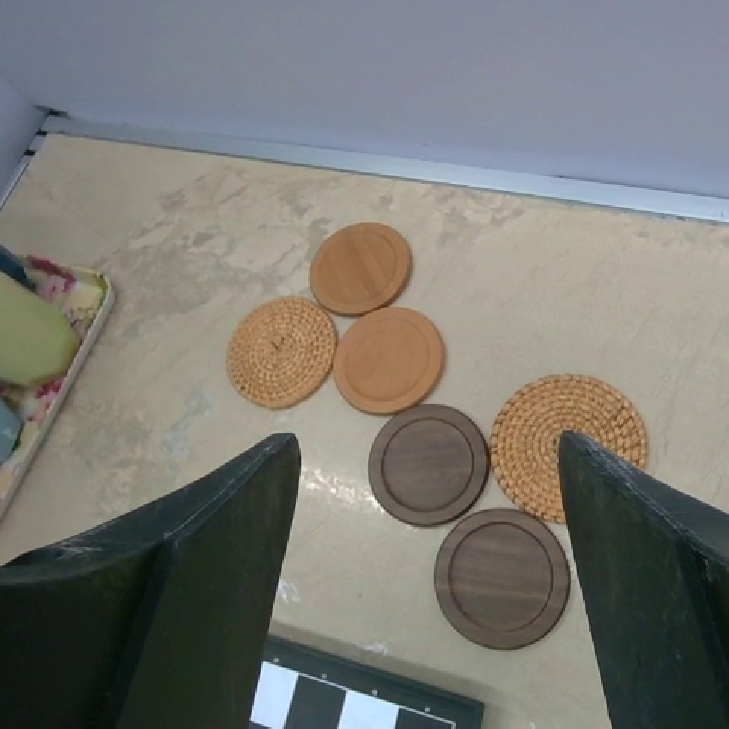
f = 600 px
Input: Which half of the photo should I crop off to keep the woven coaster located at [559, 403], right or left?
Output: left
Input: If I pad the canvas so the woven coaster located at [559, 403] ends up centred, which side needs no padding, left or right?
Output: left
